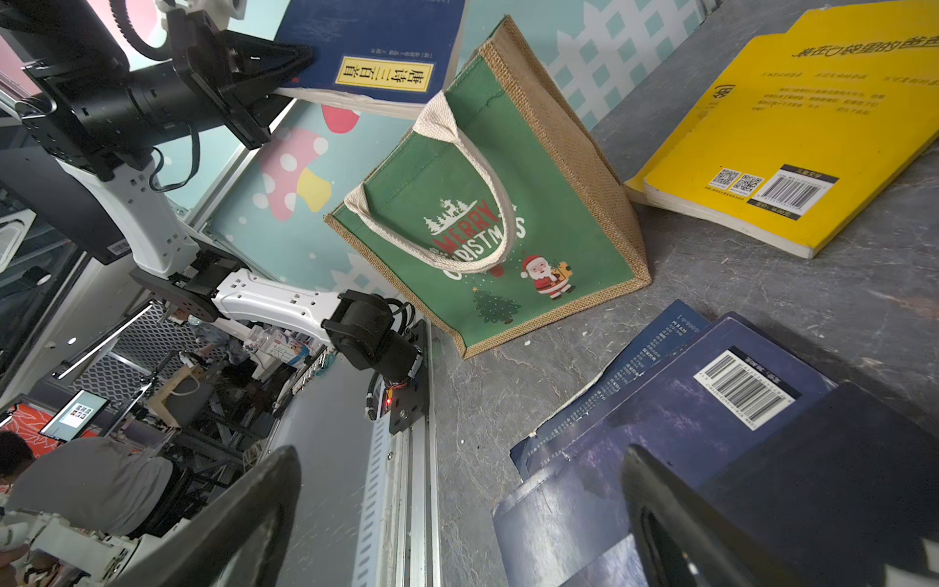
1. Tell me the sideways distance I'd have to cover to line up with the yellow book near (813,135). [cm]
27.1 cm right.
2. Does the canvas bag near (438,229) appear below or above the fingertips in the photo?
Above.
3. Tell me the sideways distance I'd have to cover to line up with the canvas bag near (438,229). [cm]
2.7 cm left.
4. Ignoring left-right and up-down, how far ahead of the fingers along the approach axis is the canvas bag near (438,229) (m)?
0.268 m.
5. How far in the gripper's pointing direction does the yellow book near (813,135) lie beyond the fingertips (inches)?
8.5 in.
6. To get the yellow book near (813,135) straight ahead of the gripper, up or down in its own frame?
Up.
